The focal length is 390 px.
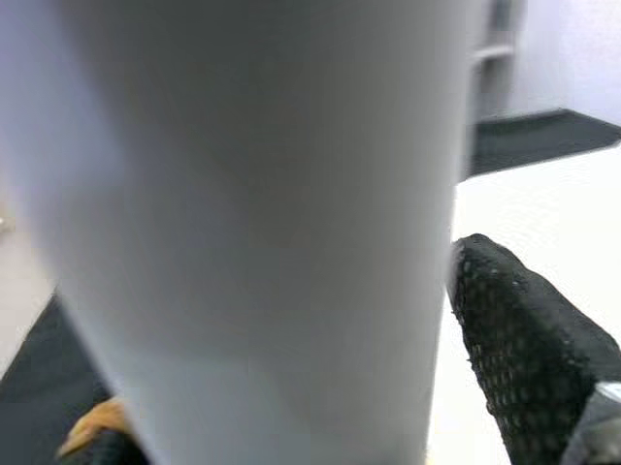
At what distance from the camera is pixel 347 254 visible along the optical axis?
59 mm

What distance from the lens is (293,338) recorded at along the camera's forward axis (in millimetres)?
64

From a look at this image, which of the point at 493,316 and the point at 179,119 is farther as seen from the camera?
the point at 493,316

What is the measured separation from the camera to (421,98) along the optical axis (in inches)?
2.12

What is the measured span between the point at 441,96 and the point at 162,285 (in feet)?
0.158

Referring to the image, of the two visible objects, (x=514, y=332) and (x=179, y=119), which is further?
(x=514, y=332)

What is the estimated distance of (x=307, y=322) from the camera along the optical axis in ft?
0.207

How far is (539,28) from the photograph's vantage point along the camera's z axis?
0.777 meters

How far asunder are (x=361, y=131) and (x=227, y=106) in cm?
1.8

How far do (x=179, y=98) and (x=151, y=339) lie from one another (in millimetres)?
38

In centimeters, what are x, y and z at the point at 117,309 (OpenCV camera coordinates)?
(-3.1, 1.3, 6.1)

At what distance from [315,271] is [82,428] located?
0.051m

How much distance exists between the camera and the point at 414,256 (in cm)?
6.4

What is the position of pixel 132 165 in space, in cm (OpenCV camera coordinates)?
(-2.3, -0.8, 4.9)

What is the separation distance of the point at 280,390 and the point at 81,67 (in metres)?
0.057

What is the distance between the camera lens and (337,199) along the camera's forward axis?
55mm

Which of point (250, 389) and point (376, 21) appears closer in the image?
point (376, 21)

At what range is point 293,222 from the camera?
55 mm

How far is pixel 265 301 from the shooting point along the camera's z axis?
0.198ft

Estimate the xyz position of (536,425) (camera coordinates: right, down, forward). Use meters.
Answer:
(0.035, 0.032, 0.063)
